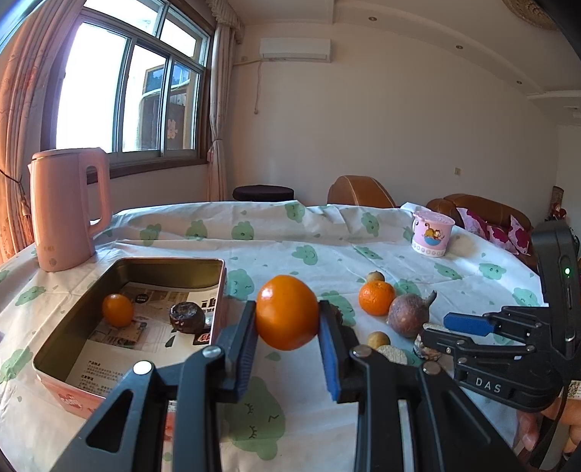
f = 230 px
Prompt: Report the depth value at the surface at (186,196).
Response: 1.95 metres

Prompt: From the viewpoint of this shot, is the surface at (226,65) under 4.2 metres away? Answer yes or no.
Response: Yes

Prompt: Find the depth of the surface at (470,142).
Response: 2.15 metres

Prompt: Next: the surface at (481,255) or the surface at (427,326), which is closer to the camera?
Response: The surface at (427,326)

